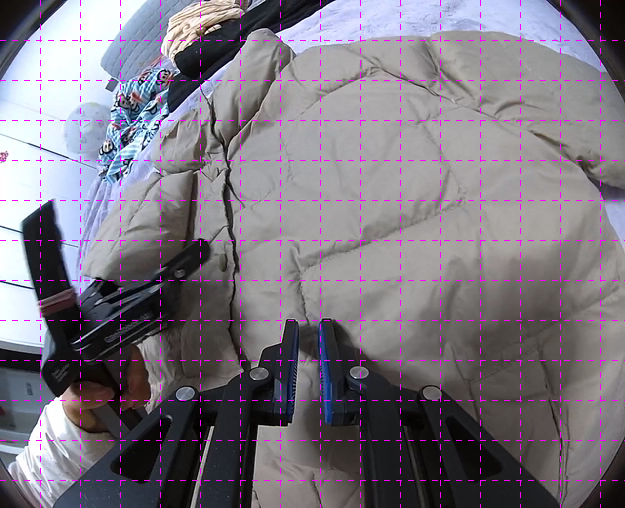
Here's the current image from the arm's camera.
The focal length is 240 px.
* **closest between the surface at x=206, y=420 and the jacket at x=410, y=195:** surface at x=206, y=420
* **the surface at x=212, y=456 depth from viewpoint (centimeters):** 4
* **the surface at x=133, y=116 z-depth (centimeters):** 54
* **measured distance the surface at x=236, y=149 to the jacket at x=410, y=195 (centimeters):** 19
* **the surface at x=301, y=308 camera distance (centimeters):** 14
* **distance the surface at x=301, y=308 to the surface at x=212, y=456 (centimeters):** 10
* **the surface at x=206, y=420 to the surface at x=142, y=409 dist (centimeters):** 17
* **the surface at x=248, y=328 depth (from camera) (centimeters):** 16
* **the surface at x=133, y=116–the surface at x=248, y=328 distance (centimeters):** 86
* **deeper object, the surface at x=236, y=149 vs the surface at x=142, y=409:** surface at x=236, y=149
